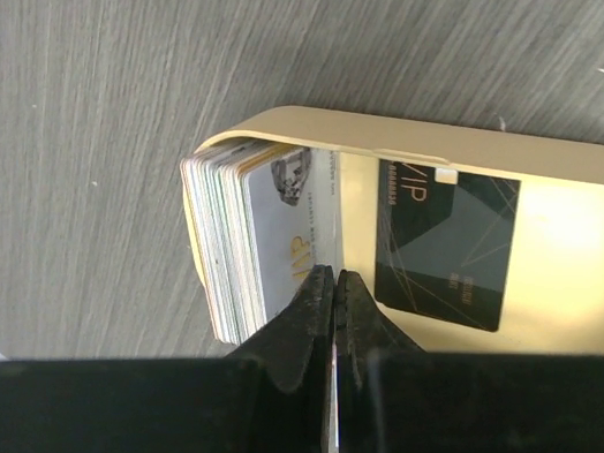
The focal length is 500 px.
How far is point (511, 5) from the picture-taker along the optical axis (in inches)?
6.23

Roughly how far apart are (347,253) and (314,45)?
0.304 feet

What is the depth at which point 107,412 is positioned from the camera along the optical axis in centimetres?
3.3

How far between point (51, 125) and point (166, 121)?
0.286ft

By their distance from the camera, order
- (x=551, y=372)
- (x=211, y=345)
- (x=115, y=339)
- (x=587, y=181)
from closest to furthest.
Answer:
1. (x=551, y=372)
2. (x=587, y=181)
3. (x=211, y=345)
4. (x=115, y=339)

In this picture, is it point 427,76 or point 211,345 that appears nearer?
point 427,76

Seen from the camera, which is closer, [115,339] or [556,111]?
[556,111]

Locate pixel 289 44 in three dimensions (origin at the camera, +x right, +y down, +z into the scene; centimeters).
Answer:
(-0.5, -7.4, 20.2)

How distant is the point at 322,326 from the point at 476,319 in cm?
14.4

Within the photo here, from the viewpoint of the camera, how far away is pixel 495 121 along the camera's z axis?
17.9 cm

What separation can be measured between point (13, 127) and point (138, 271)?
0.114 m

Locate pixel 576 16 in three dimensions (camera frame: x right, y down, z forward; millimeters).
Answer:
(88, -67, 151)

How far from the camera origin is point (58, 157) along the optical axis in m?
0.306

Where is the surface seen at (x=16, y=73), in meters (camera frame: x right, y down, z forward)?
(-0.158, -0.086, 0.287)

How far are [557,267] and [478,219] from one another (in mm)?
36

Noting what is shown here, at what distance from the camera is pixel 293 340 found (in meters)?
0.089

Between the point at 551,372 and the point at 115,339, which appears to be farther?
the point at 115,339

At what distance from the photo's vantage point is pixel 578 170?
0.141m

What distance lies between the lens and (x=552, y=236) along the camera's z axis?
0.600ft

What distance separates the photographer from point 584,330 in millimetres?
195

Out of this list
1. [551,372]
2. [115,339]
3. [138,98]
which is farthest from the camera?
[115,339]

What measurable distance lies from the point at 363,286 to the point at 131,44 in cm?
18.3

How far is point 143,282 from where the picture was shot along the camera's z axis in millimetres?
329
